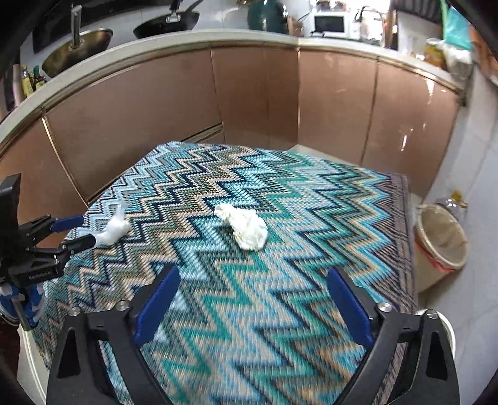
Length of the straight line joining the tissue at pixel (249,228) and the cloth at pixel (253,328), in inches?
Roughly 4.4 in.
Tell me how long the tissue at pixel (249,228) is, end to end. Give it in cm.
around 6.9 cm
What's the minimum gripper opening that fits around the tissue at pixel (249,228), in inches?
1.4 in or so.
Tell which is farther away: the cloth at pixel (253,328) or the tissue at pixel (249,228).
The tissue is further away.
